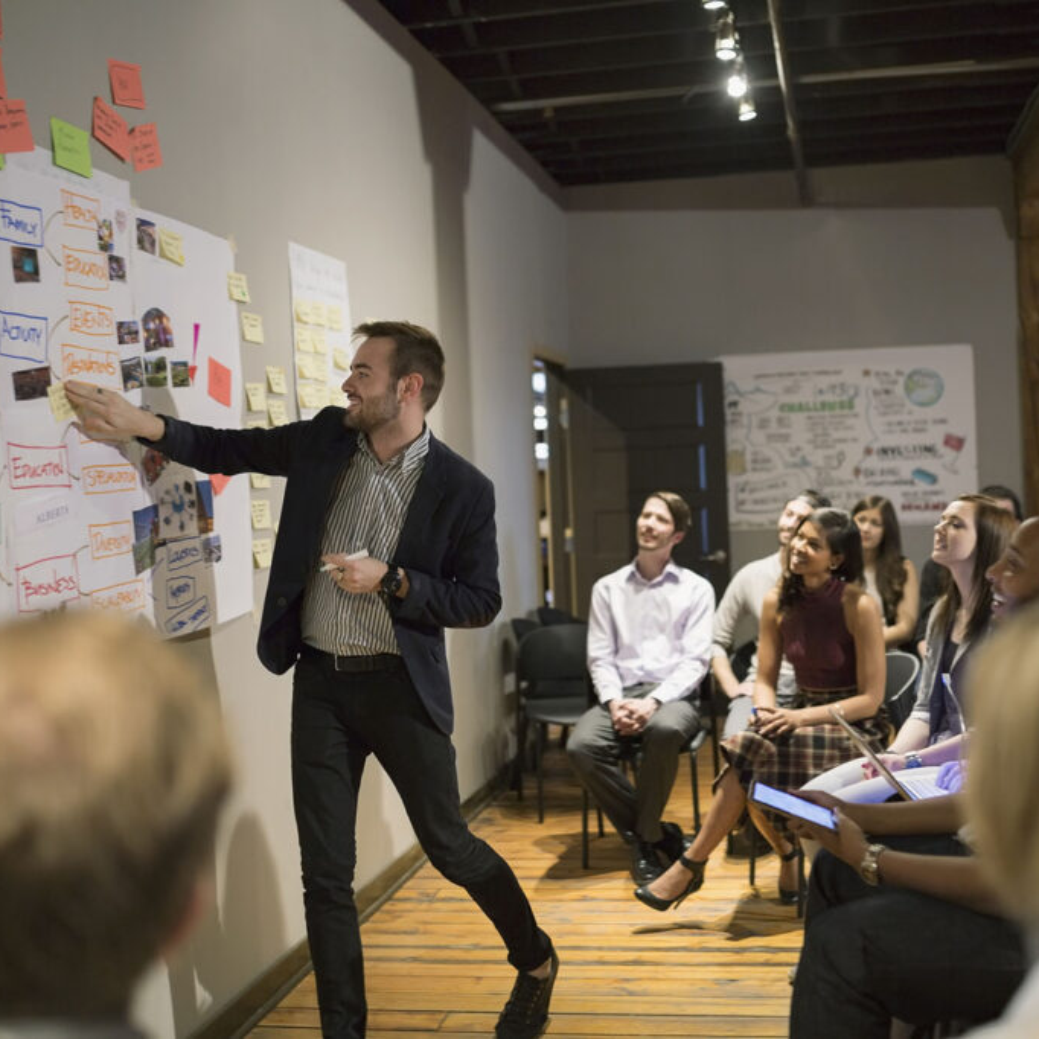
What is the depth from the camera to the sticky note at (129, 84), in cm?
265.2
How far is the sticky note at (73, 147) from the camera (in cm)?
242.0
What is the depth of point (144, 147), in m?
2.730
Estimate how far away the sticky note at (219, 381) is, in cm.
301.4
